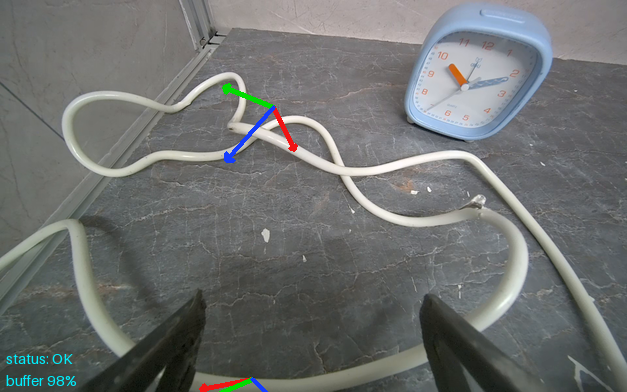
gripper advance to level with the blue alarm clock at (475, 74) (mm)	146
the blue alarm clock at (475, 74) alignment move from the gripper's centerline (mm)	right: 141; up: 84
